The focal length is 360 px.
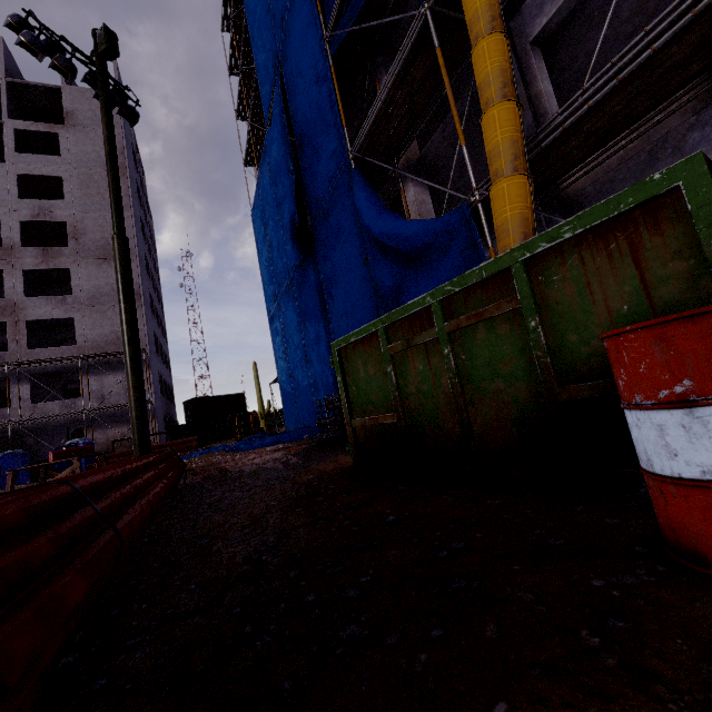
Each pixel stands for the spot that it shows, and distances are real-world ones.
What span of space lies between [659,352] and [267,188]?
22.0 m

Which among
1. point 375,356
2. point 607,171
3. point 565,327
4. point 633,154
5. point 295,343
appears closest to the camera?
point 565,327

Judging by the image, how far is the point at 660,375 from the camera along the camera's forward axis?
131 centimetres

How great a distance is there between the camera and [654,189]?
1863mm

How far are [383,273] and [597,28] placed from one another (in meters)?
6.63

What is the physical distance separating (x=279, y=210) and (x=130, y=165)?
2575cm

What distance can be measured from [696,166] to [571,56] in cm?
907

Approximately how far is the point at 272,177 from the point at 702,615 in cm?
2010

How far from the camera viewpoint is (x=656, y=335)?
51.6 inches

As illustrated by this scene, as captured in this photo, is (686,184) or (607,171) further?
(607,171)

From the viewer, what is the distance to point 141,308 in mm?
29094

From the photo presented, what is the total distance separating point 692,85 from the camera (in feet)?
15.1

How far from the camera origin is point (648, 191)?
1.89 m

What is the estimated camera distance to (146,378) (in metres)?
26.6

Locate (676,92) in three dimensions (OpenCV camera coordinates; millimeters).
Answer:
(4297, -3522, 4766)

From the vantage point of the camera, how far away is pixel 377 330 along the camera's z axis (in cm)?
391

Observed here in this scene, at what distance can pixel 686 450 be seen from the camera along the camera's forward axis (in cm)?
127

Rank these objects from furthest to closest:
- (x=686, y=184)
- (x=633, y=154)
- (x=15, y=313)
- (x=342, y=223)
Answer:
(x=15, y=313) → (x=342, y=223) → (x=633, y=154) → (x=686, y=184)

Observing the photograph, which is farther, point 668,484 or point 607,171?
point 607,171

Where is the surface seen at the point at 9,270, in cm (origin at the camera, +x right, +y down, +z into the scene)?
(-2564, -630, 2634)

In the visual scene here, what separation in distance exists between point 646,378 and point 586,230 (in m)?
1.22

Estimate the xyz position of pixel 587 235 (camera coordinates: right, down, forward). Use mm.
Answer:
(1429, -744, 2193)

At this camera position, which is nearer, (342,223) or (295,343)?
(342,223)
